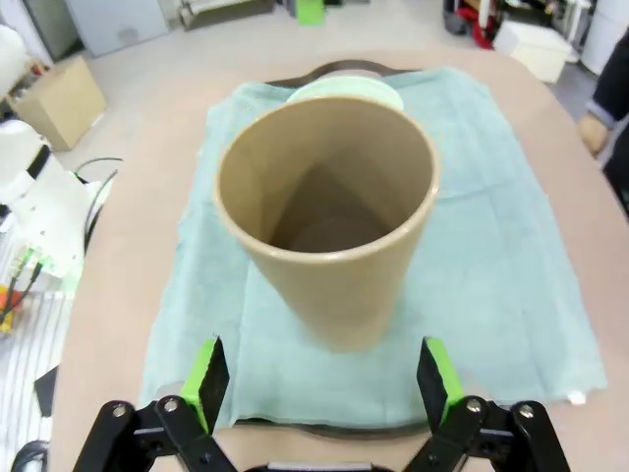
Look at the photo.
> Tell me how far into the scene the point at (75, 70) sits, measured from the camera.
184.7 centimeters
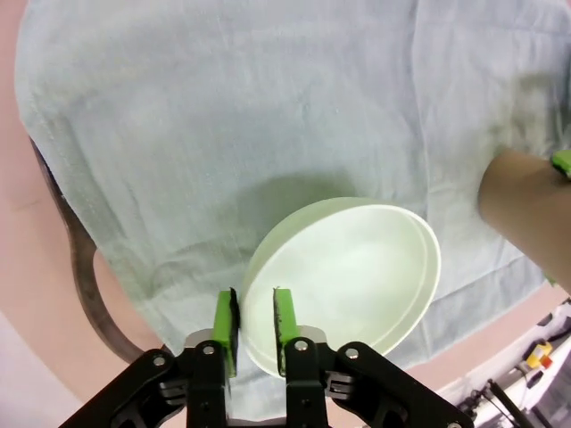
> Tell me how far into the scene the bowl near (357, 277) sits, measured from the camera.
17.8 centimeters
